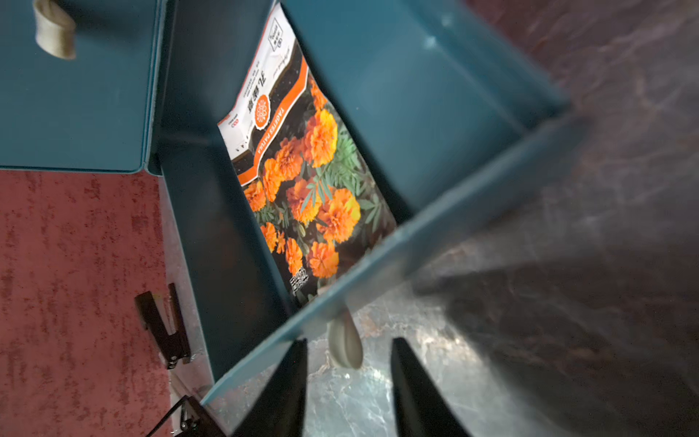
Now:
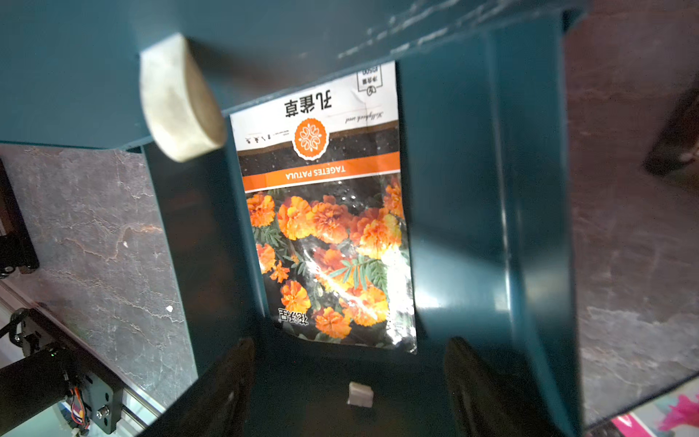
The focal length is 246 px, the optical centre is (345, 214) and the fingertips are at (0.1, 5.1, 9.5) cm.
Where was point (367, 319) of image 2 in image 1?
[345, 230]
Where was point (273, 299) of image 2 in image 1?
[284, 273]
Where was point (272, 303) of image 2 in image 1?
[285, 278]
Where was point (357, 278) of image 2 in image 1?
[322, 192]
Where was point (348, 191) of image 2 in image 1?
[291, 123]
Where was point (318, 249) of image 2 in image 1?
[289, 191]
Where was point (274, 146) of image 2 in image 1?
[250, 140]
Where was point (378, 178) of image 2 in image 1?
[305, 93]
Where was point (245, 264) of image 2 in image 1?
[263, 255]
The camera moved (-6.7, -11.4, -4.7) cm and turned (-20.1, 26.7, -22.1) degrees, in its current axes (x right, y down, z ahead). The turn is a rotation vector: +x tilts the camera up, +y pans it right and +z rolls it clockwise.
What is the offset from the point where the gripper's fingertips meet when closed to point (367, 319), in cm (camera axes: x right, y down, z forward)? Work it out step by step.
In image 1: (345, 230)
Lens distortion: small
With the camera's turn undone = (345, 230) rotated by (20.1, -26.7, 22.1) degrees = (232, 112)
Parallax in y = 112 - 319 = -207 px
Pixels from centre = 112 - 214 = -102 px
Depth = (focal length · move down - pixels from centre · move ahead) / parallax = (246 · (-11.4) - (-102) · (-4.7)) / (-207) = (-2804.4 - 479.4) / (-207) = -3283.8 / (-207) = 15.9 cm
Right of the camera ≈ 1.4 cm
Down from the camera ≈ 6.3 cm
Offset = (right, down, depth) - fingertips = (1.4, 6.3, 15.9) - (0.1, 5.1, 9.5) = (1.3, 1.2, 6.4) cm
Between the fingers? no
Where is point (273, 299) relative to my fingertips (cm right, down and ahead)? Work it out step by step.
In image 1: (284, 273)
Lens distortion: small
With the camera's turn undone = (284, 273) rotated by (20.1, -26.7, 22.1) degrees = (130, 128)
Parallax in y = 128 - 299 = -171 px
Pixels from centre = 128 - 214 = -86 px
Depth = (focal length · move down - pixels from centre · move ahead) / parallax = (246 · (-11.4) - (-86) · (-4.7)) / (-171) = (-2804.4 - 404.2) / (-171) = -3208.6 / (-171) = 18.8 cm
Right of the camera ≈ -5.4 cm
Down from the camera ≈ 6.0 cm
Offset = (right, down, depth) - fingertips = (-5.4, 6.0, 18.8) - (0.1, 5.1, 9.5) = (-5.5, 0.9, 9.3) cm
Between the fingers? no
